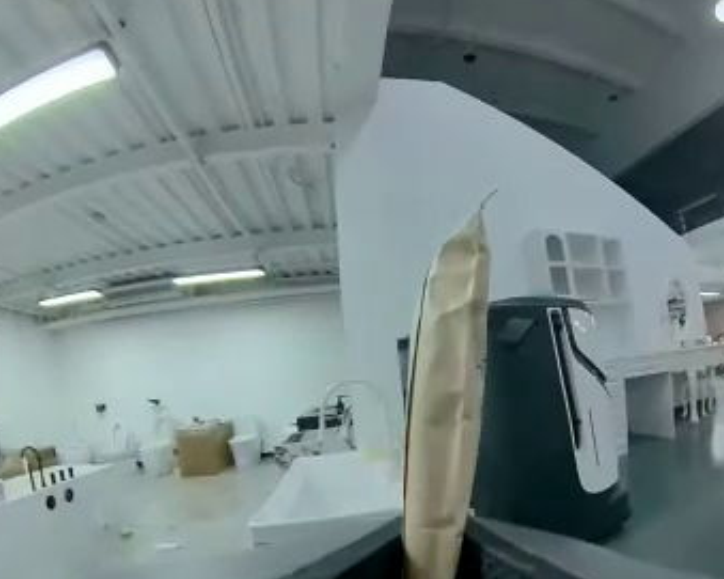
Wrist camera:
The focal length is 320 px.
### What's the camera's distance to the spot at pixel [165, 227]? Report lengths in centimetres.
352.9

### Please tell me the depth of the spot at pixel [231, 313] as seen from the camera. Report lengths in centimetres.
520.3

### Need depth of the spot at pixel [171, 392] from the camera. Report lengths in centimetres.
477.9

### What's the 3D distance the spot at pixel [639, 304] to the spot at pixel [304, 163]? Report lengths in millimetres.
3449

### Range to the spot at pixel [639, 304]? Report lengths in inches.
99.1

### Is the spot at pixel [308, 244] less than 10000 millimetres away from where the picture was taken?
Yep.

